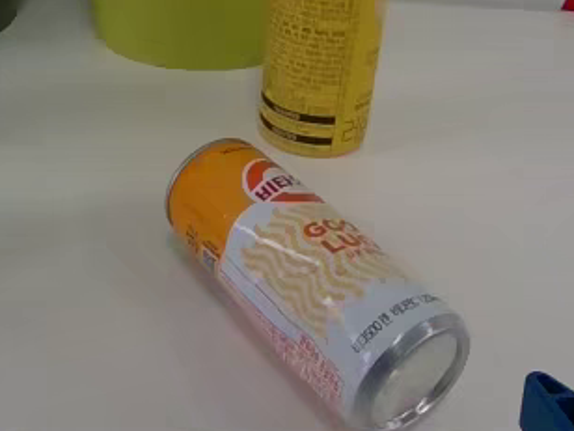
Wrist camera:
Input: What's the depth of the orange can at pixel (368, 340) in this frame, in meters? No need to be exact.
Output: ~0.23 meters.
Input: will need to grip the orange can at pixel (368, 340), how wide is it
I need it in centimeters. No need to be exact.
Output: ~5 centimeters.
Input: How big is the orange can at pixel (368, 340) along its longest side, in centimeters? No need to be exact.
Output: ~14 centimeters.
